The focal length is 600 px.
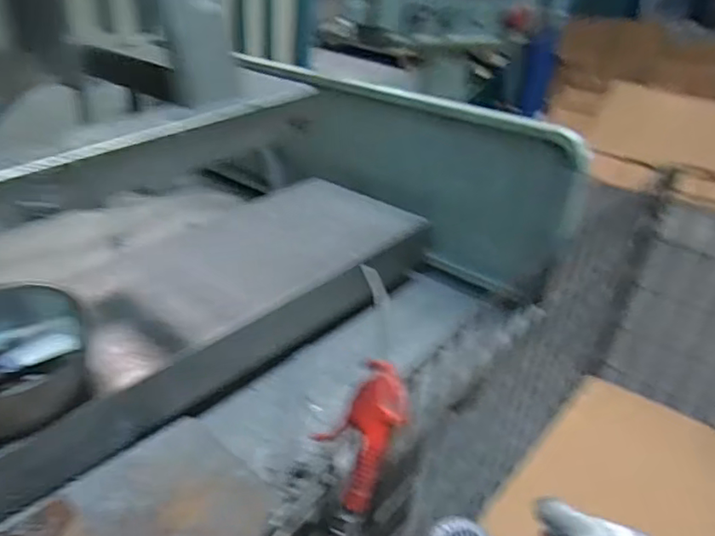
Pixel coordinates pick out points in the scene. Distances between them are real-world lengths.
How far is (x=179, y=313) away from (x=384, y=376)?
358 mm

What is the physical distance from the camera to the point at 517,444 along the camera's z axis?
113.7 centimetres

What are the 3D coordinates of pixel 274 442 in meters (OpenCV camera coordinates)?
(-0.104, 0.215, 0.716)

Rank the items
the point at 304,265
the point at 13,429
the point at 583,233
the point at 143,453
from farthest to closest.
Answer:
the point at 583,233 > the point at 304,265 > the point at 143,453 > the point at 13,429

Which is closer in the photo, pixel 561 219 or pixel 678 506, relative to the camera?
pixel 561 219

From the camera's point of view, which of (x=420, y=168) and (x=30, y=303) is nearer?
(x=30, y=303)

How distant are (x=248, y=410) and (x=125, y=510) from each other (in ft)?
0.795

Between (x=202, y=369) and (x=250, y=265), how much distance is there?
20.7 cm

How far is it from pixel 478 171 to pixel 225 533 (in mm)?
622

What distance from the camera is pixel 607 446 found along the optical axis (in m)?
1.068

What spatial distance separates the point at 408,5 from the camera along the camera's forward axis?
0.933 m

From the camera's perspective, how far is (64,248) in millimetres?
1087

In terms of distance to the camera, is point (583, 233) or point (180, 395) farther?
point (583, 233)

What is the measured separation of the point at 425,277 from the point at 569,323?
0.246 metres

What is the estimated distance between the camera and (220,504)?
21.82 inches

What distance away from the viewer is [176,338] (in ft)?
2.307

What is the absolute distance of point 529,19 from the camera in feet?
3.412

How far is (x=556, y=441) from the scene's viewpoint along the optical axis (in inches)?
44.47

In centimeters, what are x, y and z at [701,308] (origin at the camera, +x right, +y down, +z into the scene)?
(61.9, 7.9, 118.6)

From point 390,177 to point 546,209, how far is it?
0.281 m

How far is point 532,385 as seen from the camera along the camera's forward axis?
1.044 meters

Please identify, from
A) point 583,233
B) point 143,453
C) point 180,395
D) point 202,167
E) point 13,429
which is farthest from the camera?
point 202,167

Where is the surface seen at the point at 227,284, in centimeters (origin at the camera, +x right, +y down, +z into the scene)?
(-18.1, 2.4, 81.0)
